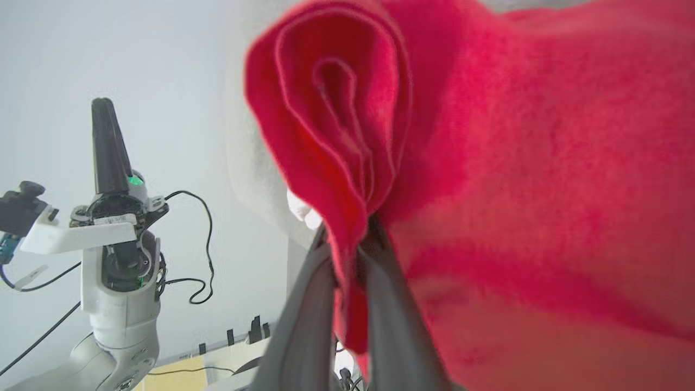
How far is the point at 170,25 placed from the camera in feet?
2.359

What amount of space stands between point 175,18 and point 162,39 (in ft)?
0.229

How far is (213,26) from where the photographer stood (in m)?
0.770

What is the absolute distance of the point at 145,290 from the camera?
382 millimetres

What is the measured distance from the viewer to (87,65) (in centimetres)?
64.9

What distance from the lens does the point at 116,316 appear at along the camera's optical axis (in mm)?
362

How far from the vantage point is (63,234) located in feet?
0.669

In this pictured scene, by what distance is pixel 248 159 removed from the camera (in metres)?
0.449

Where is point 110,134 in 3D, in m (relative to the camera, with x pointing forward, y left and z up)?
(0.224, 0.205, 0.050)

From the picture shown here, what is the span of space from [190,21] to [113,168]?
0.733 m

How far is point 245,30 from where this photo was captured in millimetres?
433

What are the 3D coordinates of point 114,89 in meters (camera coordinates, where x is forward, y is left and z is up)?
(0.697, 0.630, 0.279)

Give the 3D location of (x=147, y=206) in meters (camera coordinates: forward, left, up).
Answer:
(0.257, 0.196, -0.014)

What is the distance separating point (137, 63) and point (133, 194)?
69.6 centimetres

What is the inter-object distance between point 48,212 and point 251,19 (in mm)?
359

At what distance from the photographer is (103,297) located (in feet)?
1.164
